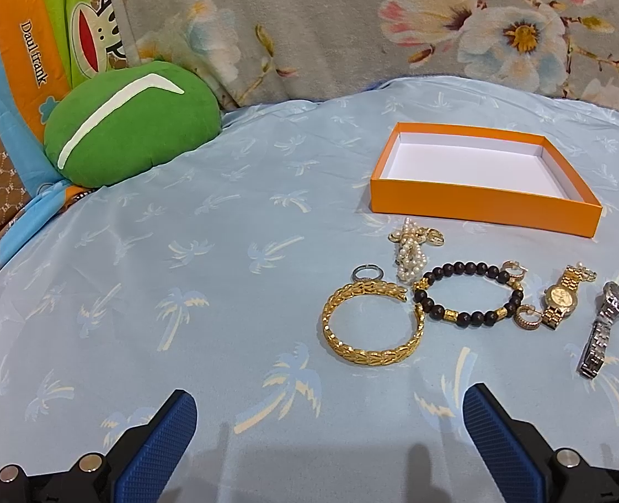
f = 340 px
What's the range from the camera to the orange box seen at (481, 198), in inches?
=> about 9.7 in
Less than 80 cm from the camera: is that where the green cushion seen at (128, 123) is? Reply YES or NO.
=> YES
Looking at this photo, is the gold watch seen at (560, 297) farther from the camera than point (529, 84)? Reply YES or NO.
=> NO
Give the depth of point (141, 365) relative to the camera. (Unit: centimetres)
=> about 18.4 cm
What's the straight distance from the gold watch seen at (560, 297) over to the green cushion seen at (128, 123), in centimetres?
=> about 65.2 cm
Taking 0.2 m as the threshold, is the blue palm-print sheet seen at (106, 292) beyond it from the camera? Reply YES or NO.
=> YES
